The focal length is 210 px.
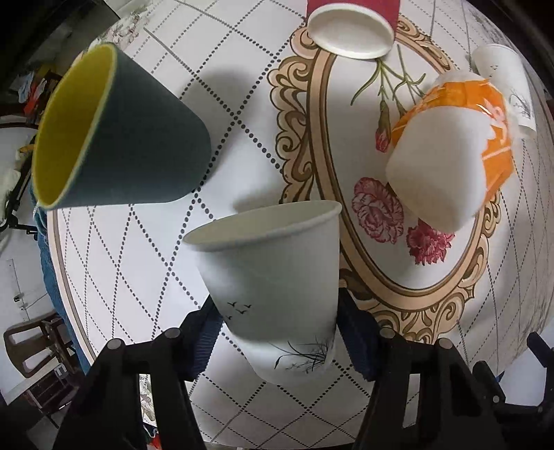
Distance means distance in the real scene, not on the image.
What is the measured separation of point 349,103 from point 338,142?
0.121 ft

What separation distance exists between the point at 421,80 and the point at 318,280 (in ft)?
0.684

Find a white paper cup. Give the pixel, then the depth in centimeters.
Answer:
[277,273], 7.0 centimeters

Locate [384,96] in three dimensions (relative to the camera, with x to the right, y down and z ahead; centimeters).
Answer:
(8.8, -11.6, 13.3)

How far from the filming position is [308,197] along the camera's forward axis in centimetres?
15.1

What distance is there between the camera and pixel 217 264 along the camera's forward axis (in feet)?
0.232

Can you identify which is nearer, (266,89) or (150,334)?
(266,89)

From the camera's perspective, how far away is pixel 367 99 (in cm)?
13.5

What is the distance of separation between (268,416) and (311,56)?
37.7cm

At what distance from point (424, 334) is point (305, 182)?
0.186 m

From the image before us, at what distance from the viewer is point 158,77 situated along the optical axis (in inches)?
5.74

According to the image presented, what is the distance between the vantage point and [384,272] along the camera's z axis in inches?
6.02

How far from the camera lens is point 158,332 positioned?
180 millimetres

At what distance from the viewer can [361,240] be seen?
0.151 m

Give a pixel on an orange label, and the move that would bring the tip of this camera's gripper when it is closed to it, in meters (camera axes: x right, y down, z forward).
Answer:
(450, 148), offset (0.092, -0.081, -0.052)

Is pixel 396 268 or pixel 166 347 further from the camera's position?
pixel 396 268

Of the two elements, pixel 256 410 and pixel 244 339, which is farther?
pixel 256 410

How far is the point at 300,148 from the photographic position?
5.75 inches

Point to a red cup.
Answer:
(350, 27)

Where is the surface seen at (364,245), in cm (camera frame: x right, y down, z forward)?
(6.5, 0.8, 15.2)
